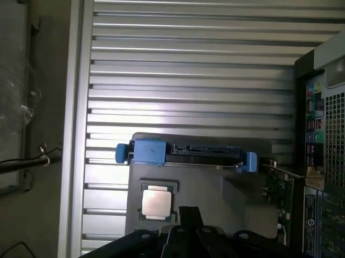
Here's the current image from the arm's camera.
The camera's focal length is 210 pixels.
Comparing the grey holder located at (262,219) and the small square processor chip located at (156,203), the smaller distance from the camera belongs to the grey holder.
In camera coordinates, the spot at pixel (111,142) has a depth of 13.2 inches.
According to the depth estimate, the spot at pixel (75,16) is 13.6 inches from the camera.
